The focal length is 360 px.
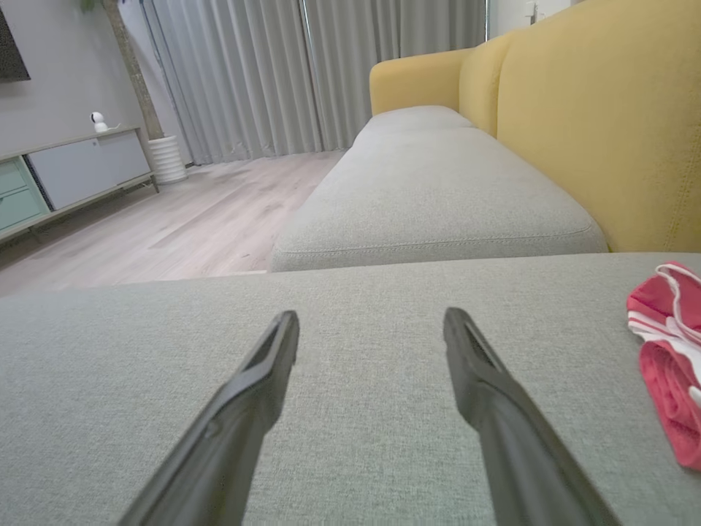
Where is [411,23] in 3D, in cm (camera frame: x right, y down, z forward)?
(51.8, -202.2, 315.1)

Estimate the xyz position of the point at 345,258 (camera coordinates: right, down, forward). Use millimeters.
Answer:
(-7, -7, 577)

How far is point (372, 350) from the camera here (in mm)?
263

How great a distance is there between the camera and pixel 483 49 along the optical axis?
5.542 feet

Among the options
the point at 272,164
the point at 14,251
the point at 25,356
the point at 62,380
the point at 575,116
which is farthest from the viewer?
the point at 272,164

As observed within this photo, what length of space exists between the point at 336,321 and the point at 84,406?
0.638 feet

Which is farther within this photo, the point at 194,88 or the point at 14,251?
the point at 194,88

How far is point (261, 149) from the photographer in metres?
3.805

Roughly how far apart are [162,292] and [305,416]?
0.293 metres

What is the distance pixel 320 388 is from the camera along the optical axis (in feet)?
0.771

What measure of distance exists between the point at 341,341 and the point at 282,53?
3733mm

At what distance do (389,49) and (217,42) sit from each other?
1570mm

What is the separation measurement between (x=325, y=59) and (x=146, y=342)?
359.6 centimetres

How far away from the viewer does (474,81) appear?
1.789 meters

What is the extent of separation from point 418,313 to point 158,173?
334.5 centimetres

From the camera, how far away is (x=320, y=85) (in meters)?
3.468

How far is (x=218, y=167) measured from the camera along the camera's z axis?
11.754ft

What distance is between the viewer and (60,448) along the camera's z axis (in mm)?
223

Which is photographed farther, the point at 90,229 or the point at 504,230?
the point at 90,229

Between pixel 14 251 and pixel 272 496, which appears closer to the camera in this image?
pixel 272 496

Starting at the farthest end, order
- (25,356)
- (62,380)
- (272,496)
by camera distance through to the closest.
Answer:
(25,356)
(62,380)
(272,496)

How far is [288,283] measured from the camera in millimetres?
399

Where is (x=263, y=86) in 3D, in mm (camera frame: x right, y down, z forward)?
(-814, -1661, 3554)
